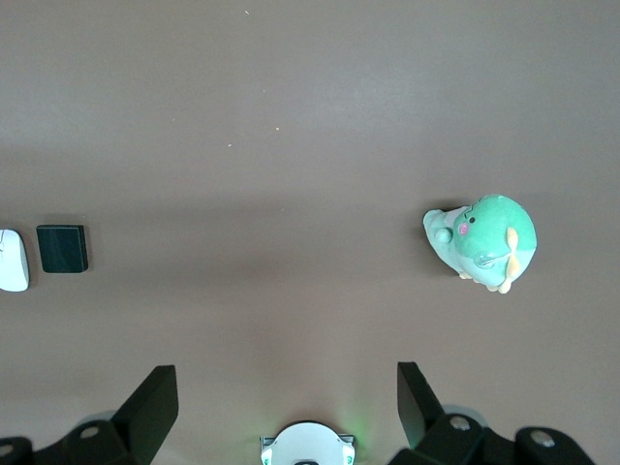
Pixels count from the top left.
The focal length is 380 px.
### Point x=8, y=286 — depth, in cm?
65.5 cm.

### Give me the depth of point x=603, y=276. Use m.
0.677 m.

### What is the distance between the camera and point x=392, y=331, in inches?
27.5 in.

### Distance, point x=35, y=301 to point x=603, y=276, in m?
1.037 m.

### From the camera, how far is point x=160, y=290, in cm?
67.5 cm.

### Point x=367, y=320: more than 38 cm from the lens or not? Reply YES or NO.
YES.

